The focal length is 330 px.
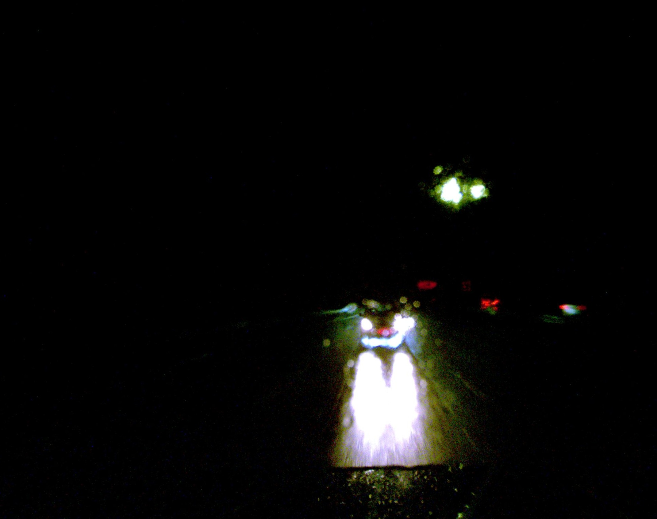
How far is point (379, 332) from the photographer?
35.2 ft

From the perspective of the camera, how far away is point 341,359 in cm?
917

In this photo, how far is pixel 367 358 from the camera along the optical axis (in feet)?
34.6

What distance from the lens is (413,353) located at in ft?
31.3

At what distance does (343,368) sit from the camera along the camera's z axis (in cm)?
783

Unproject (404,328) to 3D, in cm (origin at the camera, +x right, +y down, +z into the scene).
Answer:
(266, 240, 1135)

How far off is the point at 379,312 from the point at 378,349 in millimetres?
1394

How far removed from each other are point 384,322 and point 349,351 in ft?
5.58

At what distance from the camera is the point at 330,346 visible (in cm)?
1161

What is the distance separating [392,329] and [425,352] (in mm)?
1878

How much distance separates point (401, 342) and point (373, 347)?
1342 mm

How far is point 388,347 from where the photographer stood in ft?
34.8

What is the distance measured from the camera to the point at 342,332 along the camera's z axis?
54.3 feet

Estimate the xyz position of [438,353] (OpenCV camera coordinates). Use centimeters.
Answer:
(319, 272, 922)

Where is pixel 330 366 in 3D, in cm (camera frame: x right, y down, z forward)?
(2, 265, 812)

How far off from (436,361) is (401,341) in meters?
3.33

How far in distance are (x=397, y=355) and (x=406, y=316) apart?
9.21 feet

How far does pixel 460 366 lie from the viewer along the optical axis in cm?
735
